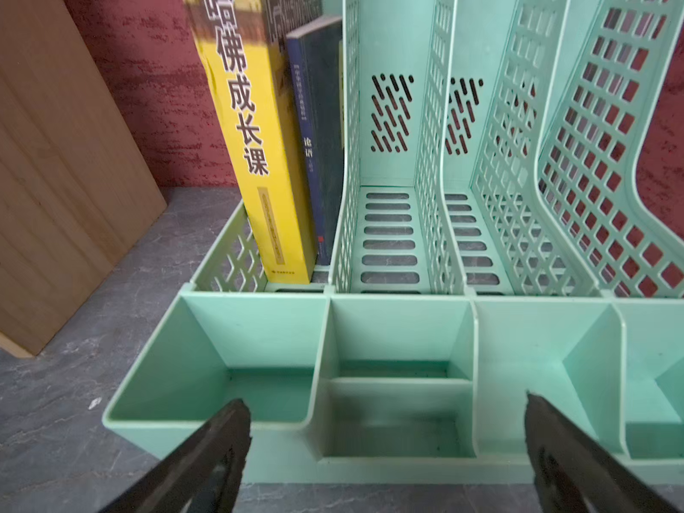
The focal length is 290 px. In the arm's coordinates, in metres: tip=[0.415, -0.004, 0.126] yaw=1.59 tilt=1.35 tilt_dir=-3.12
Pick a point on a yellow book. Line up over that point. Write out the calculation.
Yellow book: at (240, 29)
Going straight down, the gripper lands at: (383, 509)
Error right in the image ≈ -0.077 m
Error up in the image ≈ 0.146 m
Image right, in the arm's axes = (cos(yaw), sin(yaw)) = (cos(1.59), sin(1.59)) = (-0.019, 1.000)
Image up, in the arm's axes = (-sin(yaw), cos(yaw)) = (-1.000, -0.019)
Move = error right * image right + error up * image up = -0.077 * (-0.019, 1.000) + 0.146 * (-1.000, -0.019) = (-0.145, -0.080) m
Goal = tip + move = (0.415, -0.004) + (-0.145, -0.080) = (0.270, -0.084) m
Length of the move = sqrt((-0.145)^2 + (-0.080)^2) = 0.166 m
Lined up before the move (within 0.02 m)? 0.166 >= 0.02, so no
